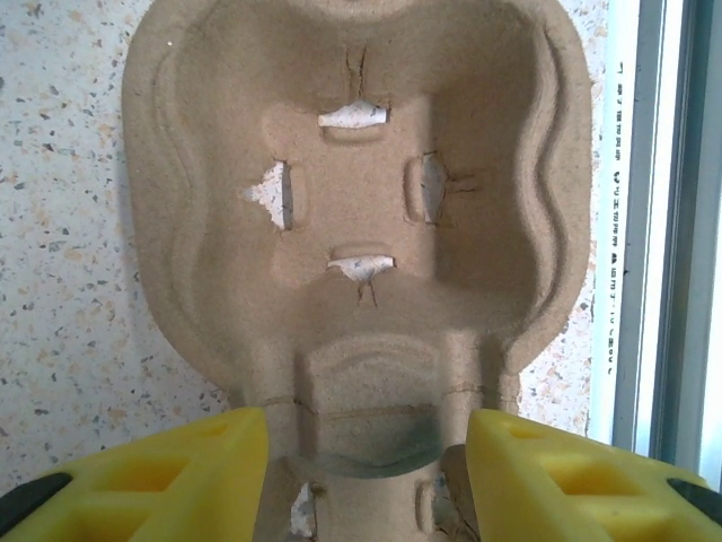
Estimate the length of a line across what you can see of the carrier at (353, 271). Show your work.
True size ≈ 10.1 cm
Endpoints: (141, 271), (584, 271)
Size in the image = 584 - 141 = 443 px
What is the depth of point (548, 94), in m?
0.098
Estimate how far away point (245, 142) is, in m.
0.123
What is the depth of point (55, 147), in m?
0.133
